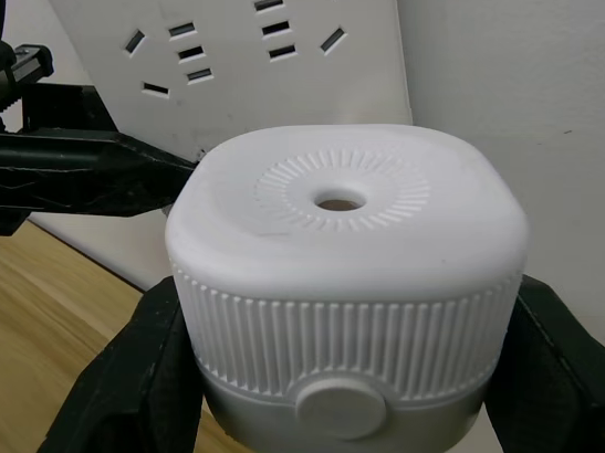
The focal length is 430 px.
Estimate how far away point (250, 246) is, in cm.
6.0
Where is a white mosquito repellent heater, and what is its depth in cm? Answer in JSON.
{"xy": [348, 287], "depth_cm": 5.7}
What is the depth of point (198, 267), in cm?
6.1
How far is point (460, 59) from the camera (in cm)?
12.3
